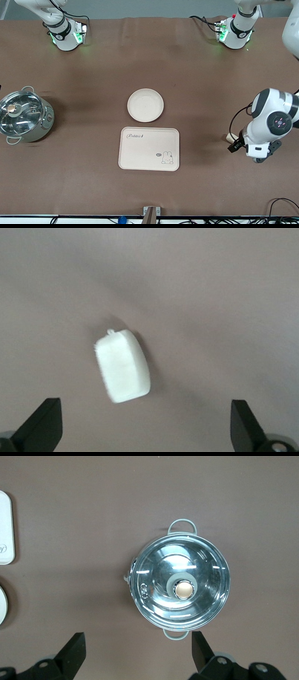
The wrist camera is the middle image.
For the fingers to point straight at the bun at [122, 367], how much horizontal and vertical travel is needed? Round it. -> I'd say 3 cm to the left and 0 cm up.
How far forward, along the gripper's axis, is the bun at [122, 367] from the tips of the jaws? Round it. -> Looks like 10 cm.
